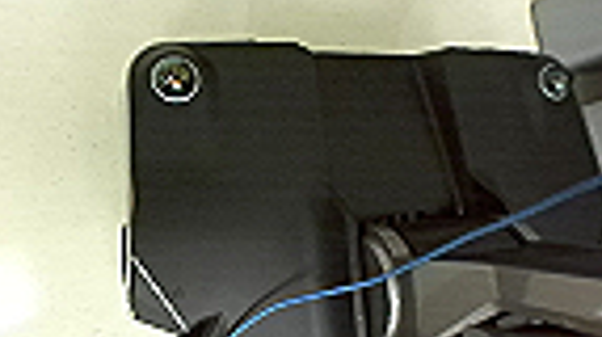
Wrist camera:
Pick the farther one: the point at (507, 267) or the point at (246, 259). Answer in a sentence. -> Comparing the point at (246, 259) and the point at (507, 267), the more distant object is the point at (246, 259).
I'd like to know the distance between the point at (195, 136) and the point at (246, 259). Answer in a sentence. -> Going straight from the point at (195, 136) to the point at (246, 259) covers 0.148m.
Is the point at (452, 301) further away from the camera than the point at (195, 136)? (Y/N) -> N
